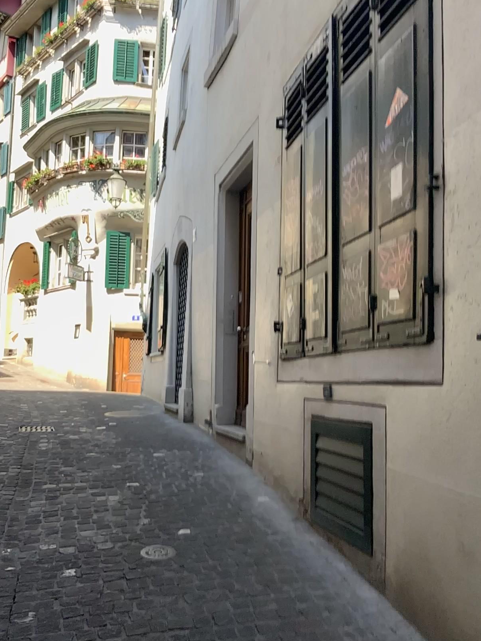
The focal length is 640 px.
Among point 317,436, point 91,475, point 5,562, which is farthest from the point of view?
point 91,475

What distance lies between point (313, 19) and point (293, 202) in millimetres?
1178

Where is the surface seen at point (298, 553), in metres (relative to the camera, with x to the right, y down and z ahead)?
(0.32, 1.26, 3.46)

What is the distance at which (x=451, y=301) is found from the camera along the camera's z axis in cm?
248

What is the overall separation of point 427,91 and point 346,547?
228 cm

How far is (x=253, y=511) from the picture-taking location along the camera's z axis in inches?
166

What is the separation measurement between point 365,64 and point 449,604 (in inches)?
103

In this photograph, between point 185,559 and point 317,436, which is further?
point 317,436

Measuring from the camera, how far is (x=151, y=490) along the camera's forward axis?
4.62m

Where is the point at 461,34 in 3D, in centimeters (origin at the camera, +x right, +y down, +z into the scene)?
(83, -108, 245)

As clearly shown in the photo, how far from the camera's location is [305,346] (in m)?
4.22

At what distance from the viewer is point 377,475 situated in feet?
10.2

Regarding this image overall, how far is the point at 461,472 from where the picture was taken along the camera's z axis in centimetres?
237

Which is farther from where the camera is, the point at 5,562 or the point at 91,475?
the point at 91,475

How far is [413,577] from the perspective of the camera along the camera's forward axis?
2.69m

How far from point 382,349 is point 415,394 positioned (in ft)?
1.31

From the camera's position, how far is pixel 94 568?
3239mm

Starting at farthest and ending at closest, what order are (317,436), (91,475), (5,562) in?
(91,475) > (317,436) > (5,562)

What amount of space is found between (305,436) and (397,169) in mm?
1817

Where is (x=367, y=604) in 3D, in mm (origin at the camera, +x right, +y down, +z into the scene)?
(569, 1267, 2861)

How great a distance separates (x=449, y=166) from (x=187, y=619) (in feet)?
7.01

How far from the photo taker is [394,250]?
299 cm
